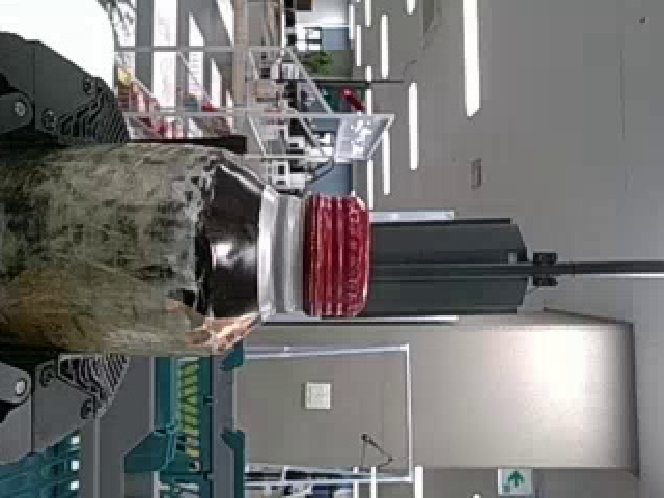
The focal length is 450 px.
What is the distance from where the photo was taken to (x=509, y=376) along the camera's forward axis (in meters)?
2.30

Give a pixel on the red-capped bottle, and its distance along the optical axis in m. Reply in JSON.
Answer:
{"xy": [61, 250], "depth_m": 0.116}

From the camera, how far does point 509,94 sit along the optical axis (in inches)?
152.33

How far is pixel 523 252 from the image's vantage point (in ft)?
5.21

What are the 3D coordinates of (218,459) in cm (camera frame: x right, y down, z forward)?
(-14.3, 26.7, 55.7)

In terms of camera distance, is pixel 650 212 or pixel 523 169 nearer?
pixel 650 212

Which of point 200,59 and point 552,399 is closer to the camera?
point 552,399

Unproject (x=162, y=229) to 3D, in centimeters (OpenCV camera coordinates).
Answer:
(-4.5, -0.5, 11.6)

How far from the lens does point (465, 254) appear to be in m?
1.57

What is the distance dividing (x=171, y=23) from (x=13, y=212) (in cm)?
411.0

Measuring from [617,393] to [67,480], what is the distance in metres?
2.52

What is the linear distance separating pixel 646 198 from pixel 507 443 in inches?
55.20

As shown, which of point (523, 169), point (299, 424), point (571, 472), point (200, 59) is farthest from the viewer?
point (200, 59)

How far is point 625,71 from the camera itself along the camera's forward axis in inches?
100.73

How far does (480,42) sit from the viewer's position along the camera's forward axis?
446.2 centimetres

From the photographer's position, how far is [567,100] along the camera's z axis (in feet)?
10.04

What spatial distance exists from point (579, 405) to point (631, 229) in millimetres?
941

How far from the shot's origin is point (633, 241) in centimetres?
242.5

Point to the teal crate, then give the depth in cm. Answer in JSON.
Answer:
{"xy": [227, 445], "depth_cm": 56.0}
